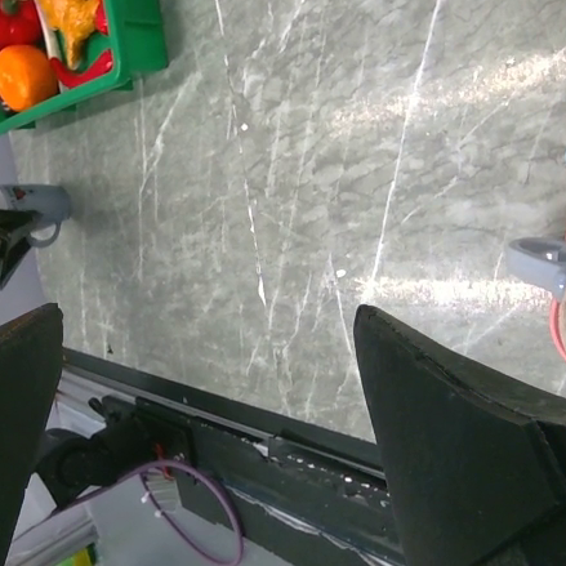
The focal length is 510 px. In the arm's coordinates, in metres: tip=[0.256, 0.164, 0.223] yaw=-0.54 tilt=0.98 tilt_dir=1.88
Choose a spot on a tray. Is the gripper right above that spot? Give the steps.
Tray: at (134, 38)
Going straight down, the gripper lands at: (504, 212)
Error right in the image ~ -0.298 m
Error up in the image ~ 0.113 m
Image right, in the arm's axes = (cos(yaw), sin(yaw)) = (cos(-0.54), sin(-0.54)) = (0.858, -0.514)
Image up, in the arm's axes = (-sin(yaw), cos(yaw)) = (0.514, 0.858)
Move = error right * image right + error up * image up = -0.298 * (0.858, -0.514) + 0.113 * (0.514, 0.858) = (-0.198, 0.250) m
New position = tip + move = (0.256, 0.164) + (-0.198, 0.250) = (0.058, 0.414) m
Length of the move = sqrt((-0.198)**2 + 0.250**2) = 0.319 m
Lined up (within 0.02 m)? 0.319 >= 0.02, so no
